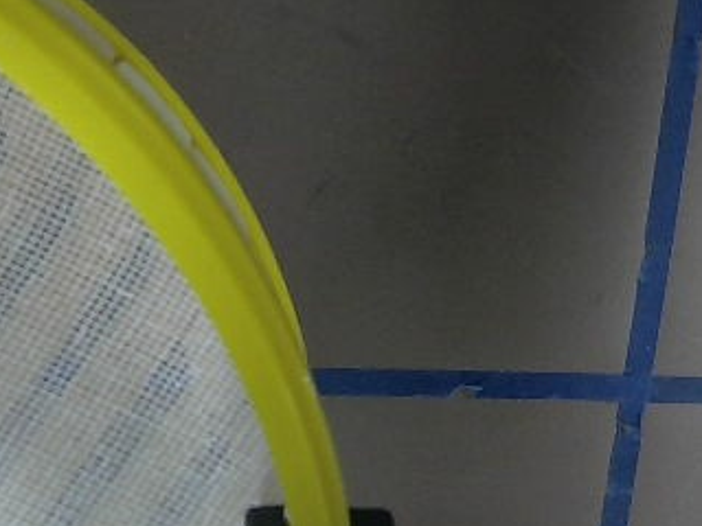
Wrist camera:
Give me the depth of the spot at pixel column 27, row 147. (in centimeters)

14.1

Depth estimate for the spot at pixel column 165, row 452, please. (in centimeters)

15.6

How far into the scene is the spot at pixel column 398, row 134, counting from the camera in centimeters?

32.1

Does the spot at pixel column 16, row 459 lie farther from the camera than the spot at pixel column 306, row 487?

yes

distance camera the spot at pixel column 231, row 204
(in centimeters)

12.9

Length of the straight line joining the spot at pixel column 20, row 7 and the spot at pixel column 27, row 147 in centimeters?

3.7

